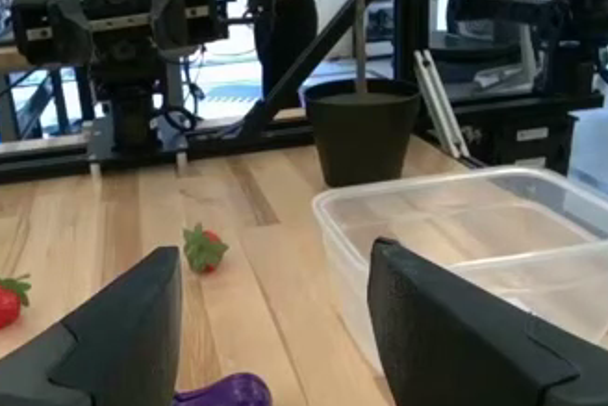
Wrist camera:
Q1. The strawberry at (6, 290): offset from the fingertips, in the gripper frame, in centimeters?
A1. Left by 16.5 cm; down by 18.1 cm; forward by 28.6 cm

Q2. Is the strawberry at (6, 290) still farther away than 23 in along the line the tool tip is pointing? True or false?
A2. False

